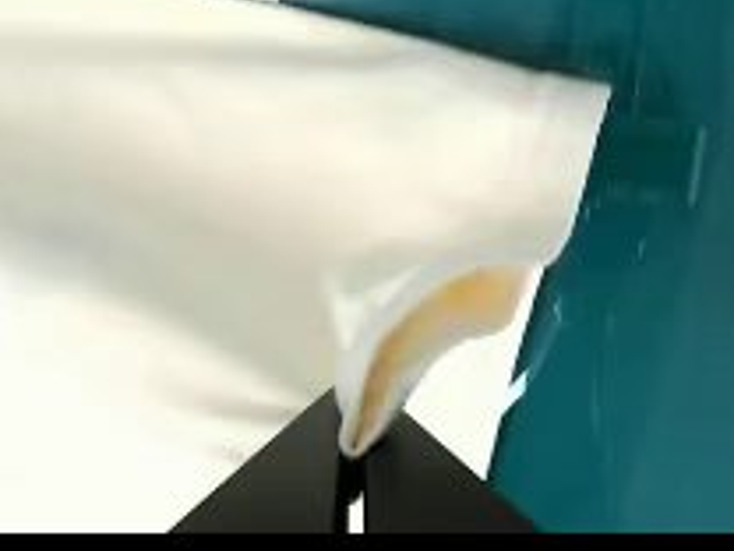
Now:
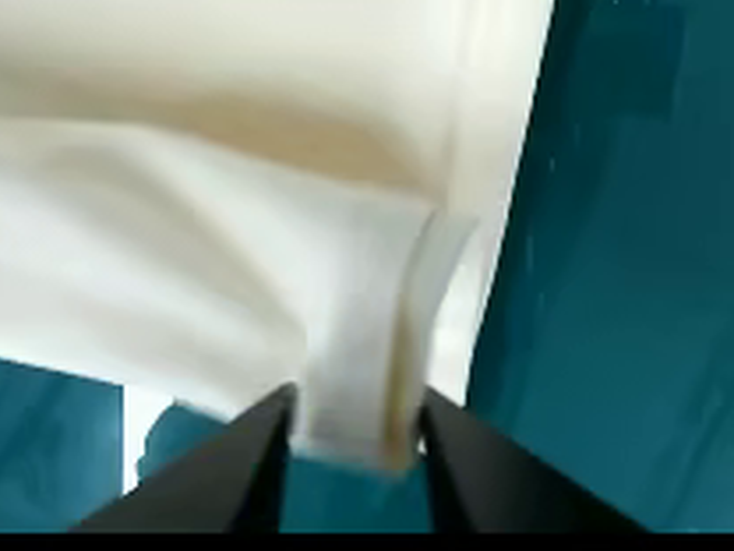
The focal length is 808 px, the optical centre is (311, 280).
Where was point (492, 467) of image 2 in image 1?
on the gripper
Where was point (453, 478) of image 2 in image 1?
on the gripper
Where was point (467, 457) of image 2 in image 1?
on the gripper
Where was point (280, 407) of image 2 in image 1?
on the gripper
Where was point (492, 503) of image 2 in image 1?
on the gripper
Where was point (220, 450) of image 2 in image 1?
on the gripper
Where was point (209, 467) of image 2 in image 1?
on the gripper
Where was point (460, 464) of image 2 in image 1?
on the gripper
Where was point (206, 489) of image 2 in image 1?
on the gripper
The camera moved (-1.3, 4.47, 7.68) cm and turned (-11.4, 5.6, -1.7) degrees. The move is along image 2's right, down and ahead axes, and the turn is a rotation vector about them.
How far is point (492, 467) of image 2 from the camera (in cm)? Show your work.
In image 1: it moves with the camera, so can't triangulate
Depth by eye ~ 12.7 cm
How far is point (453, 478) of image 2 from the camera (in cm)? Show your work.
In image 1: it moves with the camera, so can't triangulate
Depth by eye ~ 13.6 cm
